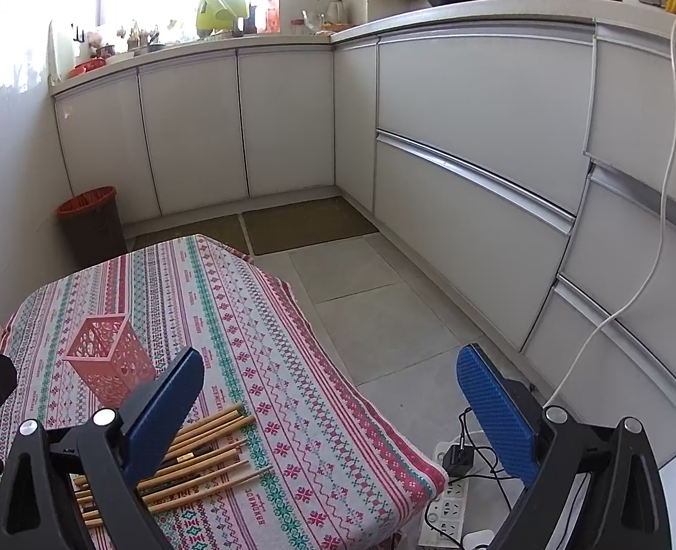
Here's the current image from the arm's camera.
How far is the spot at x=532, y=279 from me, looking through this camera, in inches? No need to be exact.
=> Roughly 21 inches.
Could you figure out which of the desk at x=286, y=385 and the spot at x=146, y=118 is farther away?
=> The spot at x=146, y=118.
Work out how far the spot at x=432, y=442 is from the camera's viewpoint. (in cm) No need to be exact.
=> Roughly 53 centimeters.
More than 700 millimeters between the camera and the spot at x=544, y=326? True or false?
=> False.
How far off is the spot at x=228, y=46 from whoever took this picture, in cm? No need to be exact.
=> Roughly 91 centimeters.
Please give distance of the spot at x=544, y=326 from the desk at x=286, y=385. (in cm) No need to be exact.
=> Roughly 49 centimeters.
